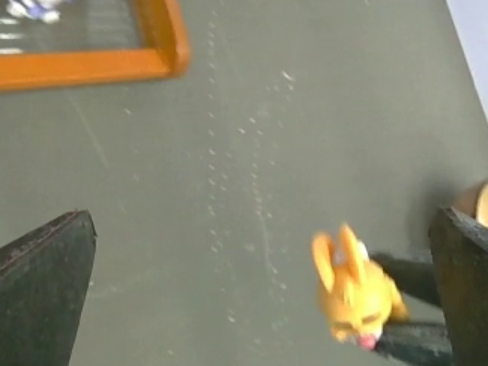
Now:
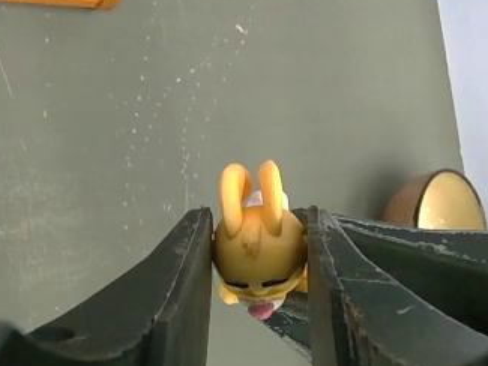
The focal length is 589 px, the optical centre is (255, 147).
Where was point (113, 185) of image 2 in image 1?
[202, 233]
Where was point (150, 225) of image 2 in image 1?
[239, 266]
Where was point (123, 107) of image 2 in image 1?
[200, 162]
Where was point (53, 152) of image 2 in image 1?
[148, 211]
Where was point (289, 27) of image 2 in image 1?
[328, 68]
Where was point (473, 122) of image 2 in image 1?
out of view
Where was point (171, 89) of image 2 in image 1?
[238, 139]
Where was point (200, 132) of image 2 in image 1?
[268, 175]
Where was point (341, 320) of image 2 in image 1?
on the gripper
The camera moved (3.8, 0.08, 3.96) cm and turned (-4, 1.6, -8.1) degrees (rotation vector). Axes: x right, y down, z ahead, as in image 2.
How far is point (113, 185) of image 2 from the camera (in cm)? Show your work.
Match in image 1: (202, 233)
Lens distortion: small
Corrected for the turn = (202, 233) rotated by (4, -1.6, 8.1) degrees = (177, 182)
Disparity in x = 177 − 113 = 64 px
Pixels from centre = 177 − 255 = -78 px
Depth = (focal length × move right − pixels from centre × move ahead) ÷ disparity = (589 × 3.8 − (-78) × 3.96) ÷ 64 = (2238.2 − (-308.88)) ÷ 64 = 2547.08 ÷ 64 = 39.8 cm
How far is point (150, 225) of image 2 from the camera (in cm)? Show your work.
Match in image 1: (239, 266)
Lens distortion: small
Corrected for the turn = (239, 266) rotated by (4, -1.6, 8.1) degrees = (209, 219)
Disparity in x = 209 − 150 = 59 px
Pixels from centre = 209 − 255 = -46 px
Depth = (focal length × move right − pixels from centre × move ahead) ÷ disparity = (589 × 3.8 − (-46) × 3.96) ÷ 59 = (2238.2 − (-182.16)) ÷ 59 = 2420.36 ÷ 59 = 41.0 cm
